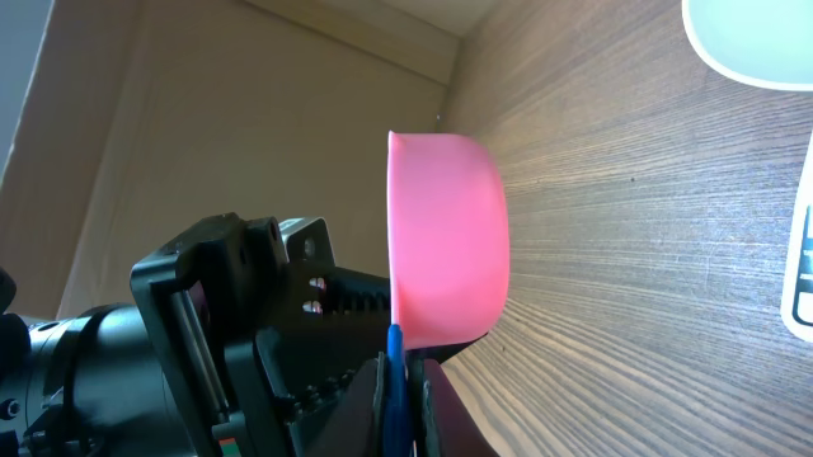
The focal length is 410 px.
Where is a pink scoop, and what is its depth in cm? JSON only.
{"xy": [447, 217], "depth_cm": 10.5}
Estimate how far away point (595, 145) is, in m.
0.369
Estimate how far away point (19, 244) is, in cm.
70.6
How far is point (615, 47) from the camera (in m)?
0.380
